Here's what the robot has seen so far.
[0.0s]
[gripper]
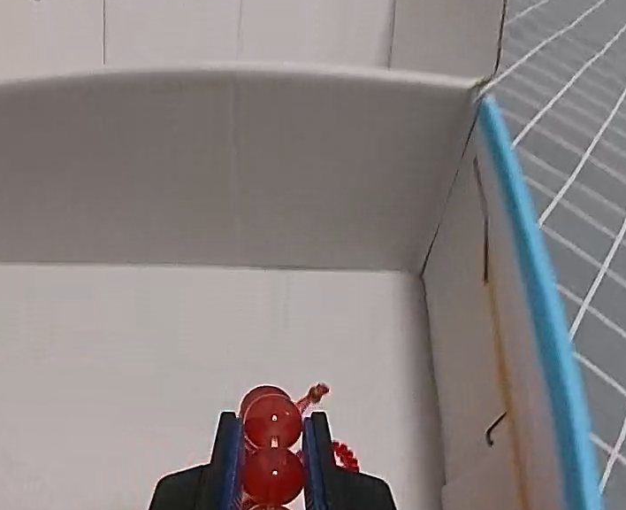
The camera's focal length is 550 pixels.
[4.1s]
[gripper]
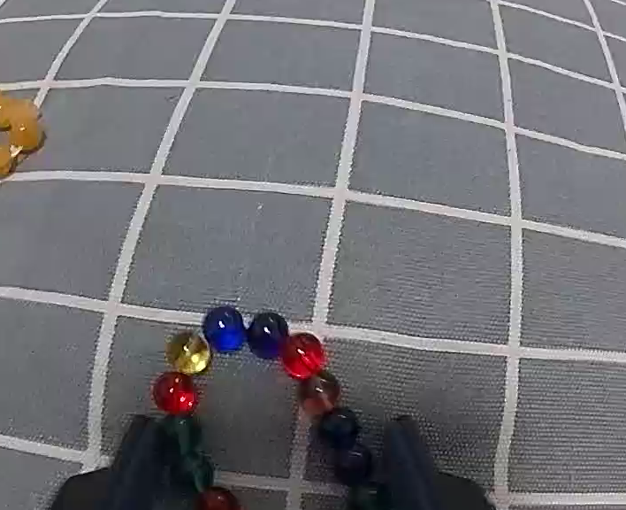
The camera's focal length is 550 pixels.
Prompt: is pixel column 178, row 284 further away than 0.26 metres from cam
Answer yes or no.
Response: no

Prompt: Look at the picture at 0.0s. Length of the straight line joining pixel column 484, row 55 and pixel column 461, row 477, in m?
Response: Roughly 0.166 metres in a straight line.

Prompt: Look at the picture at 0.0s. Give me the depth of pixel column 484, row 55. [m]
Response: Close to 0.200 metres.

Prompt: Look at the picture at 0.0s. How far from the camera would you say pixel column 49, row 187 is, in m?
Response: Roughly 0.230 metres from the viewpoint.

